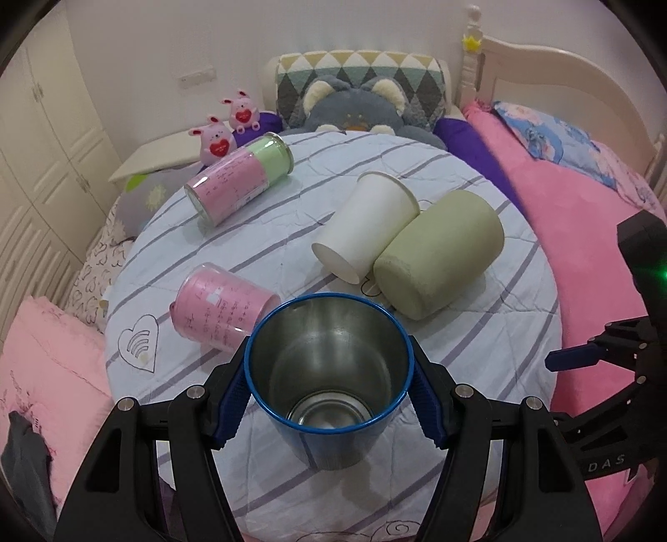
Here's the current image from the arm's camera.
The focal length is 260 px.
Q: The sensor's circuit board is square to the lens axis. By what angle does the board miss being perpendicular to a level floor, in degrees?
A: 55°
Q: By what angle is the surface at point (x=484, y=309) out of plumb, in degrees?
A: 90°
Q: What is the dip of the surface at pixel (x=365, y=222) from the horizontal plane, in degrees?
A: 20°
